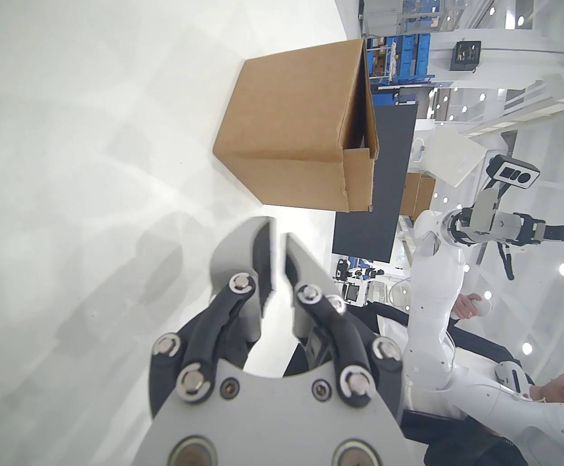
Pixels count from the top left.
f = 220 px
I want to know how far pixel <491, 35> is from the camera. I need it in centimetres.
513.4 cm

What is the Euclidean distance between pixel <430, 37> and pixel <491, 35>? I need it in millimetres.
1618 mm

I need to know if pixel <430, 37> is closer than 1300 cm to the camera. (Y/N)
Y

